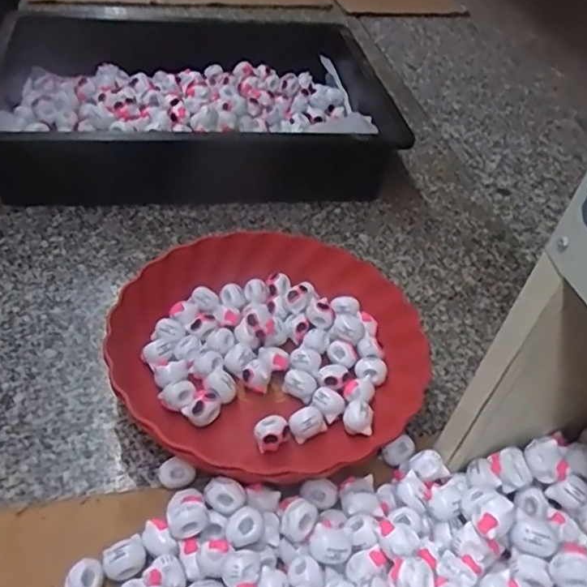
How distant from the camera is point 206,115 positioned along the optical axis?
61.4 cm

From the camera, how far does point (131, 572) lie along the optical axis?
14.23 inches

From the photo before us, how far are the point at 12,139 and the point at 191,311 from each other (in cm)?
23.3

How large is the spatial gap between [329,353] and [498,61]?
0.727 meters

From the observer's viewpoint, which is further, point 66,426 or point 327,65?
point 327,65

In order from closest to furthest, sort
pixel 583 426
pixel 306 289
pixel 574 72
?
pixel 583 426 < pixel 306 289 < pixel 574 72

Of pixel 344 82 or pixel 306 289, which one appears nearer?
pixel 306 289

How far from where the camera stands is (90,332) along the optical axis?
1.667 feet

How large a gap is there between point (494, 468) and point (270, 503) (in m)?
0.147

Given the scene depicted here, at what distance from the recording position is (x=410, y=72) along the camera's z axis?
0.923m

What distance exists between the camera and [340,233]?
2.115 ft

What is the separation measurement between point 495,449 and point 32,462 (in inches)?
12.51

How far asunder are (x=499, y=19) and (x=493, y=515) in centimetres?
101.0

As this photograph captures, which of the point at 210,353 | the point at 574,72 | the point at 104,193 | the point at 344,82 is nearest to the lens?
the point at 210,353

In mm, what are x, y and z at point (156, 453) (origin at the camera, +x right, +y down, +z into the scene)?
(-100, 117, 439)

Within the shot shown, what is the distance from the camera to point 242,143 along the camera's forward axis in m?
0.593

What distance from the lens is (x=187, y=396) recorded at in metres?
0.444

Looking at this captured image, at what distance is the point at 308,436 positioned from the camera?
1.451 feet

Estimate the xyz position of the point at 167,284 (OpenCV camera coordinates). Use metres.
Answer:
(-0.107, -0.008, 0.508)

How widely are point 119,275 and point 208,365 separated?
15.0 centimetres

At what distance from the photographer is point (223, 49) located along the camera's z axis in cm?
77.6

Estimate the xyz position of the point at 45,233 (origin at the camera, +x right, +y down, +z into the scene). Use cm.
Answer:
(-24.3, -5.9, 58.3)

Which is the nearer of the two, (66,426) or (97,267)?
(66,426)
